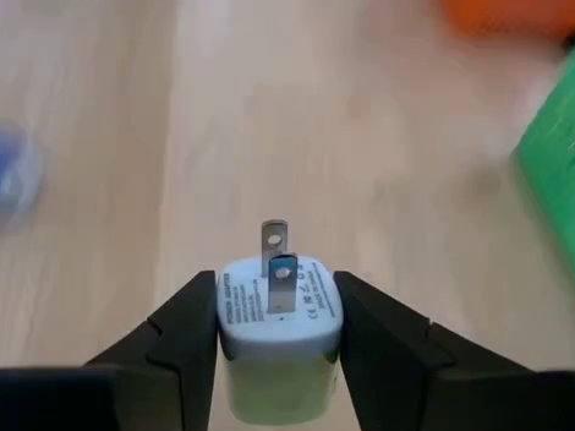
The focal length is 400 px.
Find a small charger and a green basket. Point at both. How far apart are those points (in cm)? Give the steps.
Small charger: pixel (278, 295), depth ~ 9.0 cm
Green basket: pixel (571, 145), depth ~ 18.9 cm
Gap across the image ~ 16.2 cm
Depth gap = 18.9 - 9.0 = 9.9 cm
Straight-line distance = sqrt(gap across the image**2 + depth gap**2) = sqrt(16.2**2 + 9.9**2) = 19.0 cm
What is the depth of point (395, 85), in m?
0.259
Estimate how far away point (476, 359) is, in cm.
6.1
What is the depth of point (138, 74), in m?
0.233
